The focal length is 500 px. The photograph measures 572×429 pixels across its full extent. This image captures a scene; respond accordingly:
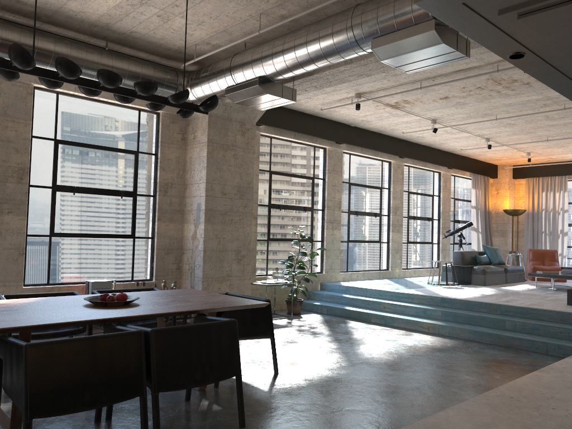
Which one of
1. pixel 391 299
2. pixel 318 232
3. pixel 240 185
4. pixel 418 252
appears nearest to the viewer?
pixel 240 185

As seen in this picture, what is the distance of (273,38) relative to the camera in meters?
5.67

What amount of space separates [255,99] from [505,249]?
1107 cm

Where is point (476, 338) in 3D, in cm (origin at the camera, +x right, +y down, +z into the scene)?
(258, 168, 669)

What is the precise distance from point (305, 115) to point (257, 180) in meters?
1.61

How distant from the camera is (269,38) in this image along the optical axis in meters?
6.14

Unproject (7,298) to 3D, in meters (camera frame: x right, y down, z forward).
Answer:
(-2.57, 0.77, 4.58)

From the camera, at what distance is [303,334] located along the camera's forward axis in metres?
6.86

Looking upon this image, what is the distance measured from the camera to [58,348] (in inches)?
109

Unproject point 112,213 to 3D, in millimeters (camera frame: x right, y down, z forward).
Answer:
(-2441, -20, 6972)

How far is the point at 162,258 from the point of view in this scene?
24.3ft

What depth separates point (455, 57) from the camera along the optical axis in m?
4.57

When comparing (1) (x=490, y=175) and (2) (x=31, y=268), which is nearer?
(2) (x=31, y=268)

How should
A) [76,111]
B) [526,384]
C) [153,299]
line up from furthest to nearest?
[76,111] > [153,299] > [526,384]

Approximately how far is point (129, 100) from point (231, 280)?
384 cm

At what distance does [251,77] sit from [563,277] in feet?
23.2

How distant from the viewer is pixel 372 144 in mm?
10639

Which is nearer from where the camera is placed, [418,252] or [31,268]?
[31,268]

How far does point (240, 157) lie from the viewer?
7.73 metres

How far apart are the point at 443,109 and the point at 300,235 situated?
11.0 feet

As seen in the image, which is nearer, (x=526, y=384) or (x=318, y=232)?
(x=526, y=384)

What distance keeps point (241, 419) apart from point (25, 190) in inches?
170

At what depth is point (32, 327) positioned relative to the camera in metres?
3.07
